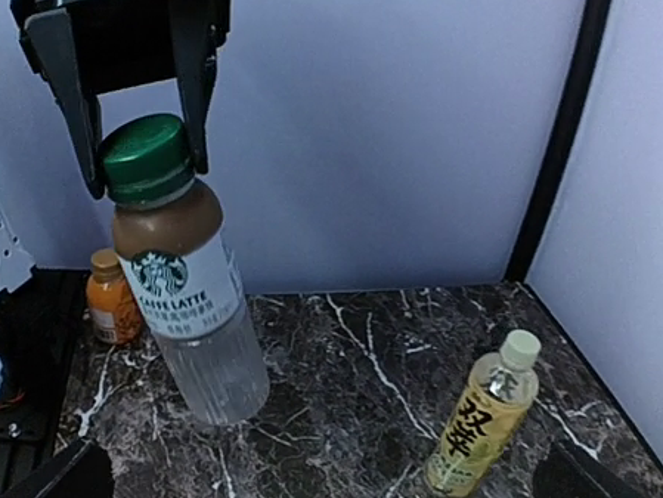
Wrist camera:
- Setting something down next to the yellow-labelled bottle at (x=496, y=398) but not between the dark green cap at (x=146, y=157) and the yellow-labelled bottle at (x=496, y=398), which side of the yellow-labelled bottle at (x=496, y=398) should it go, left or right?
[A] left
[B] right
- B
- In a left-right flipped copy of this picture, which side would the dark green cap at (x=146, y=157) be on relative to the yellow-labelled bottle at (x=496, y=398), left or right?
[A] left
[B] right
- B
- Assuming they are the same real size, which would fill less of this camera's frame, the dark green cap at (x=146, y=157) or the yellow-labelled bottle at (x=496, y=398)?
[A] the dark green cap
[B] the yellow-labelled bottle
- B
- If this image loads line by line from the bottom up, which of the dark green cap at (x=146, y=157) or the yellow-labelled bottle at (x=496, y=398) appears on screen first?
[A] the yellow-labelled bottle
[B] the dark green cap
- A
